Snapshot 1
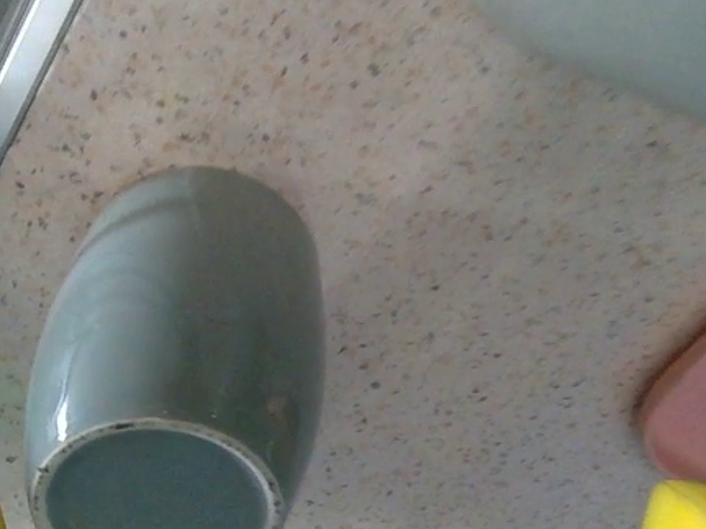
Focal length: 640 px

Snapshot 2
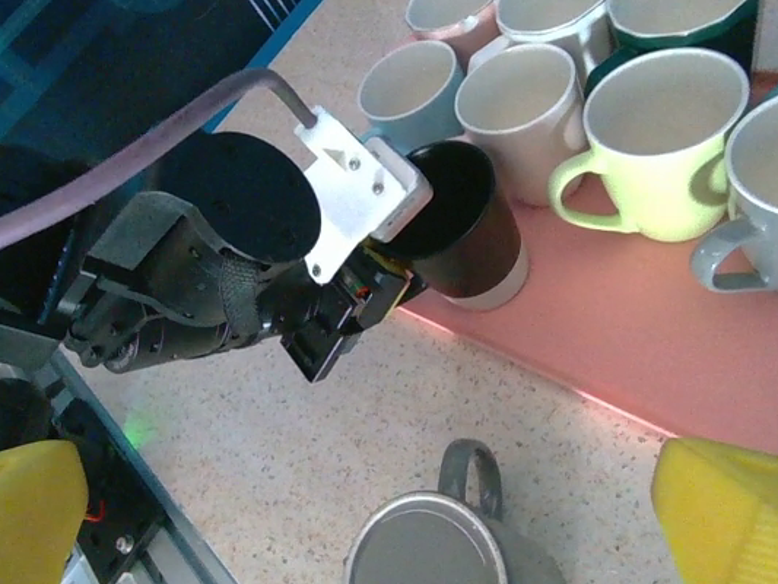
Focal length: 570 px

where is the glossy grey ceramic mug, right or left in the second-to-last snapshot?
left
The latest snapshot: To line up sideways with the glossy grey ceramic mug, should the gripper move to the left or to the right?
right
